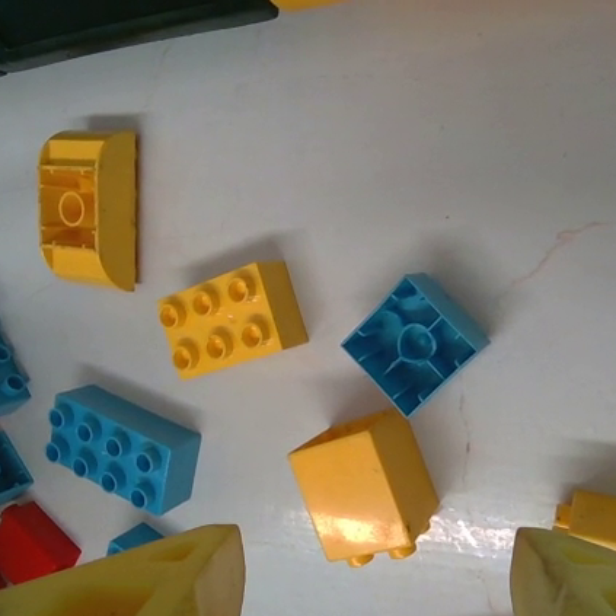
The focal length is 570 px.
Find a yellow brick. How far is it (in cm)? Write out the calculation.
Position in the image: (242, 316)
Opposite edges: (168, 338), (294, 298)
Span in pixels = sqrt((294 - 168)^2 + (338 - 298)^2) = 132 px
Real span ≈ 5.0 cm
Depth = focal length * real span / span in pixels = 570 * 5.0 / 132 = 21.6 cm
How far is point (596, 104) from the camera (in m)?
0.17
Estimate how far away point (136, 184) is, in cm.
23.1
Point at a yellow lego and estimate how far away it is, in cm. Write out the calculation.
Position in the image: (86, 168)
Opposite edges: (87, 133), (87, 283)
Span in pixels = 283 - 133 = 150 px
Real span ≈ 5.7 cm
Depth = focal length * real span / span in pixels = 570 * 5.7 / 150 = 21.7 cm
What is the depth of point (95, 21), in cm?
18.6
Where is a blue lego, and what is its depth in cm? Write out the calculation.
Position in the image: (417, 341)
Opposite edges: (372, 379), (455, 301)
Span in pixels = sqrt((455 - 372)^2 + (379 - 301)^2) = 114 px
Real span ≈ 3.6 cm
Depth = focal length * real span / span in pixels = 570 * 3.6 / 114 = 18.0 cm
